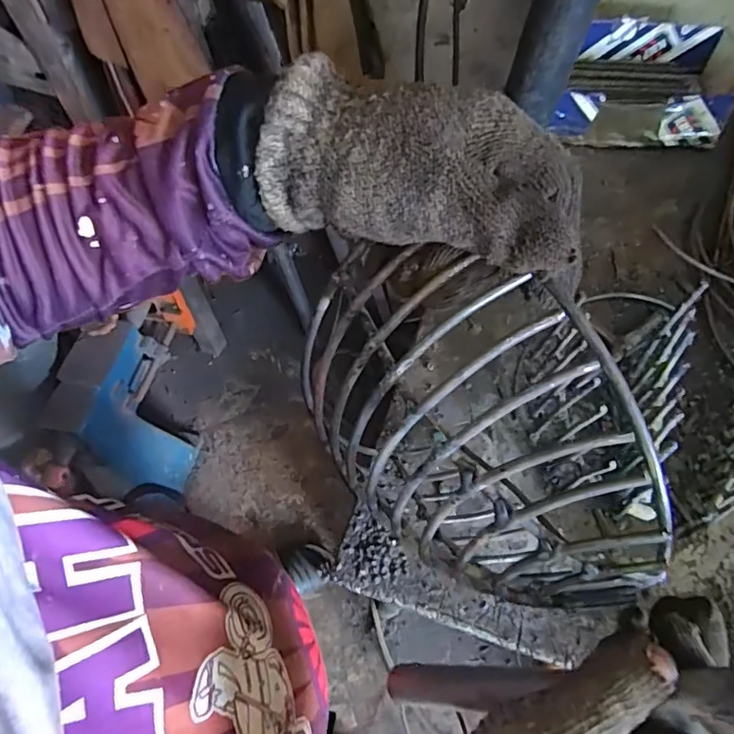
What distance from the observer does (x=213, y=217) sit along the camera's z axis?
0.26 meters

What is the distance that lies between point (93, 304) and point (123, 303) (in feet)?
0.05

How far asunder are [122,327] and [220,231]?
2.849 feet

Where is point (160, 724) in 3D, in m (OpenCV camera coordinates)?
(-0.090, 0.158, 0.238)

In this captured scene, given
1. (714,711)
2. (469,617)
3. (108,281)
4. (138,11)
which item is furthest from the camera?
(138,11)

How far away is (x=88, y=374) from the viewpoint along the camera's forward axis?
100.5cm

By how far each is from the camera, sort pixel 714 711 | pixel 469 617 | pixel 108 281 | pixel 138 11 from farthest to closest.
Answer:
pixel 138 11 → pixel 469 617 → pixel 108 281 → pixel 714 711

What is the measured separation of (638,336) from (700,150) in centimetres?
28.3

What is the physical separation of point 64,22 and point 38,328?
641 mm

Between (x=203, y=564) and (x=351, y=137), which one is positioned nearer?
(x=351, y=137)

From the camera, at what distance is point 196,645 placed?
0.873 ft

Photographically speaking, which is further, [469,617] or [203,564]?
[469,617]

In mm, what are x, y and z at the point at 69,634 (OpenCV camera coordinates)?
(-120, 108, 220)

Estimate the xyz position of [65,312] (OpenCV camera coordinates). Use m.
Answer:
(-0.163, -0.029, 0.298)

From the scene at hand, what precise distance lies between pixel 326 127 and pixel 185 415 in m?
1.30

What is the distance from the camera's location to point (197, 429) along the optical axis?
1.41 m

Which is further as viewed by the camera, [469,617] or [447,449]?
[469,617]

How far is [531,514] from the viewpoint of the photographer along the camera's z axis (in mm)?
219

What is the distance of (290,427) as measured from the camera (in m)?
1.41

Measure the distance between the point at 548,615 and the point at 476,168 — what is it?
0.33m

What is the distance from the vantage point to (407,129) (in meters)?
0.21

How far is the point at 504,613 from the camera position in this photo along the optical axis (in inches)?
15.43

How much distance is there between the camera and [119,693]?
229mm
